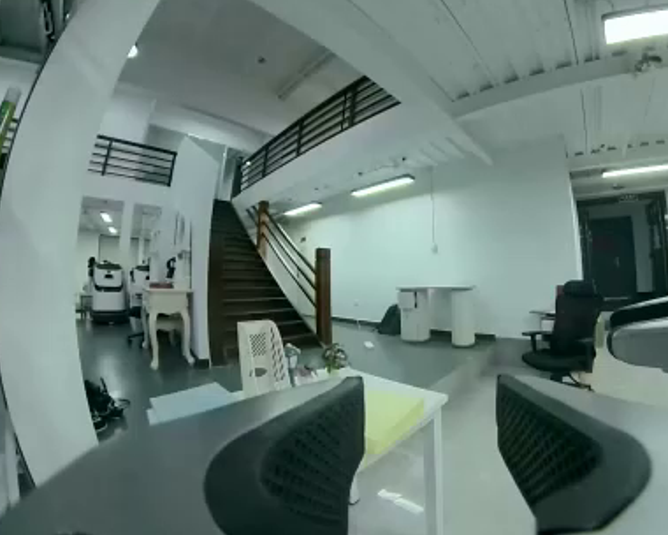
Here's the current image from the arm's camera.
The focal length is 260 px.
(1) What's the z-distance of the spot at pixel [278, 259] from the camera? [metres] A rough figure will do.
Solution: approximately 4.7 m
(2) Which is the far one, the spot at pixel [304, 233] or the spot at pixel [531, 354]?
Solution: the spot at pixel [304, 233]
(3) How far from the camera would you say the spot at pixel [579, 60] is? [metres] A rough figure will do.
Solution: approximately 1.1 m
